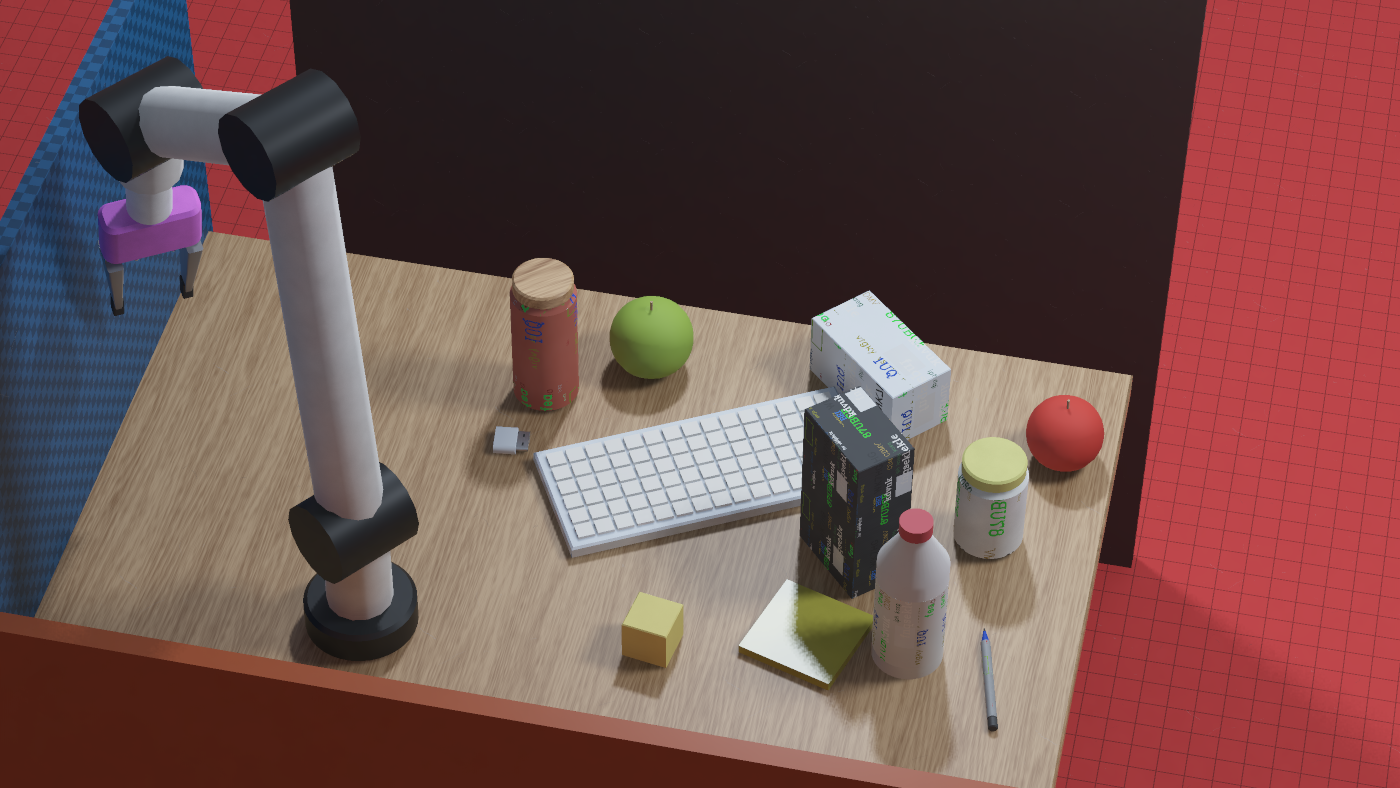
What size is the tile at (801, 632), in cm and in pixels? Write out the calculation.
Real size ≈ 9.3 cm
Endpoints: (761, 615), (853, 654)
Apparent size = √((853 - 761)² + (654 - 615)²) = 100 px
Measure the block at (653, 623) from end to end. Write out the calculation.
Real size ≈ 5.7 cm
Endpoints: (643, 660), (661, 598)
Apparent size = √((661 - 643)² + (660 - 598)²) = 65 px
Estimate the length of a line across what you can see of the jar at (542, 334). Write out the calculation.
Real size ≈ 6.2 cm
Endpoints: (511, 335), (577, 333)
Apparent size = √((577 - 511)² + (335 - 333)²) = 66 px
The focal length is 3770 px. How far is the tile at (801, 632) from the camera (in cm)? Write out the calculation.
Depth = focal length × real size / apparent size = 3770 × 9.3 / 100 = 350.6 cm
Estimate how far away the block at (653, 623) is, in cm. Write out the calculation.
Depth = focal length × real size / apparent size = 3770 × 5.7 / 65 = 330.6 cm
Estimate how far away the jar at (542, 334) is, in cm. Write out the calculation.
Depth = focal length × real size / apparent size = 3770 × 6.2 / 66 = 354.2 cm
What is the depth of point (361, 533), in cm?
329.0
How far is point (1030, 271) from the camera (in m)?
4.069
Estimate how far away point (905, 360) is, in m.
3.564
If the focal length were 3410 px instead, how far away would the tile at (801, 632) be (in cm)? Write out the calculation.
Depth = focal length × real size / apparent size = 3410 × 9.3 / 100 = 317.1 cm
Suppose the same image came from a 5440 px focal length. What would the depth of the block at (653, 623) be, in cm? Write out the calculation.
Depth = focal length × real size / apparent size = 5440 × 5.7 / 65 = 477.0 cm
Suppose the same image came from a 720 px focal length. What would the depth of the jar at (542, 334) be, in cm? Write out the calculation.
Depth = focal length × real size / apparent size = 720 × 6.2 / 66 = 67.6 cm
